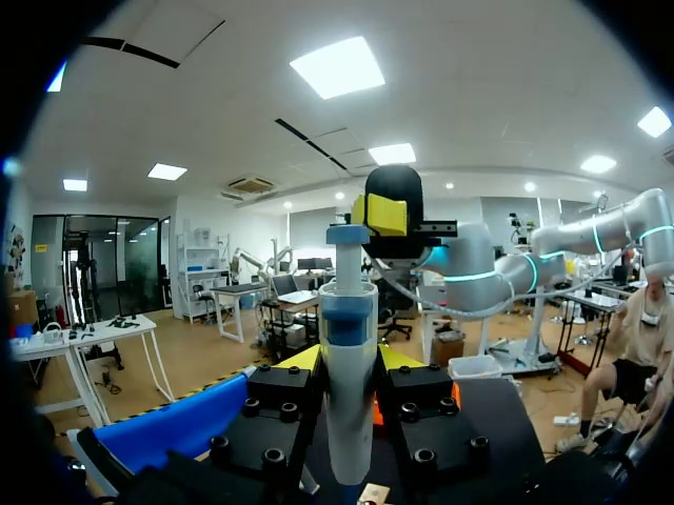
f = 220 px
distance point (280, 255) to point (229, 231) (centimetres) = 239.1
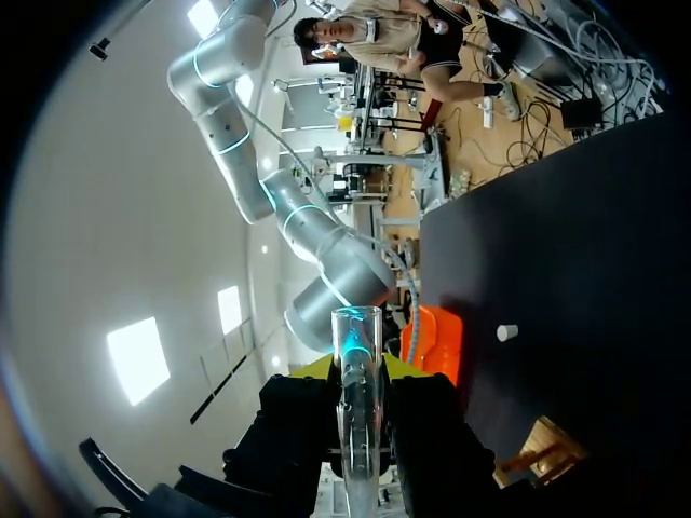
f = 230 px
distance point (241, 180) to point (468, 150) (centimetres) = 170.0
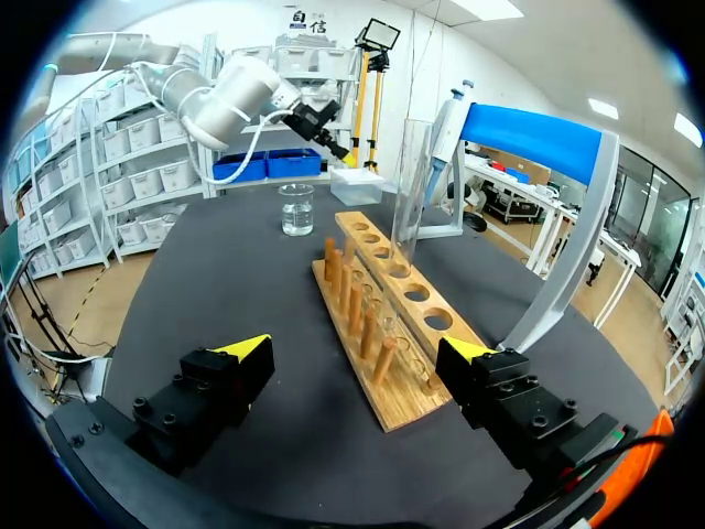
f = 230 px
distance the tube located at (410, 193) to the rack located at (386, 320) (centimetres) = 14.1
